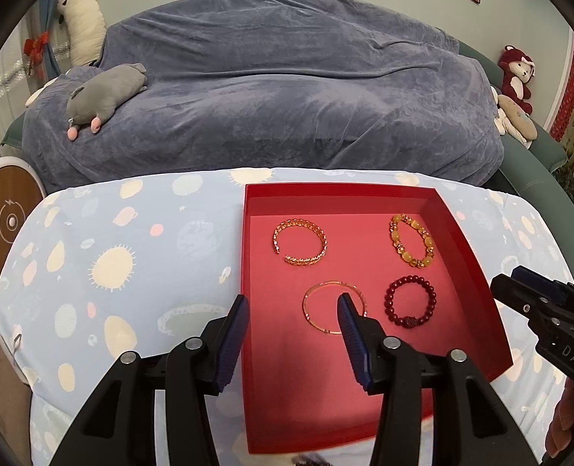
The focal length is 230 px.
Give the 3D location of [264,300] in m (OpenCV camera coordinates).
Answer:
(-0.021, 0.063, 0.210)

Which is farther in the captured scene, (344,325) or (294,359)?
(294,359)

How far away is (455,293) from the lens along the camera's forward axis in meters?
0.216

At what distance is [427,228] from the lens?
0.906 ft

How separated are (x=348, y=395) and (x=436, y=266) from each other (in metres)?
0.183

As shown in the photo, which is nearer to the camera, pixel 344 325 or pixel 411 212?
pixel 344 325

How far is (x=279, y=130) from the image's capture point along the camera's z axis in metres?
0.668

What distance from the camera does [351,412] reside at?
0.477 feet

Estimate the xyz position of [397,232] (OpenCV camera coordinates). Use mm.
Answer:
(134, -1, 261)

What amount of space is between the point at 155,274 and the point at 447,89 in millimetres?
1313

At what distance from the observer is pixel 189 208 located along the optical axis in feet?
0.922

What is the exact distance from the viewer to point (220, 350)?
0.076 meters

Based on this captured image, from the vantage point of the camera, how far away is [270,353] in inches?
7.03

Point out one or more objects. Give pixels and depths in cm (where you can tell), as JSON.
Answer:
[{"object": "yellow bead bracelet", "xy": [411, 240]}, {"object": "blue blanket", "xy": [292, 106], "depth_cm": 65.2}, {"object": "red tray", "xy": [253, 195], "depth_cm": 25.0}, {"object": "grey plush toy", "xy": [106, 94]}, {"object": "dark red bead bracelet", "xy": [410, 307]}, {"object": "gold chain cuff", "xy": [300, 247]}]

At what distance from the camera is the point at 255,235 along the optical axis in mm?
257

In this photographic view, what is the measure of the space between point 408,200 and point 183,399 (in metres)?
0.306

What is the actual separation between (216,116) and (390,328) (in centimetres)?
70.1
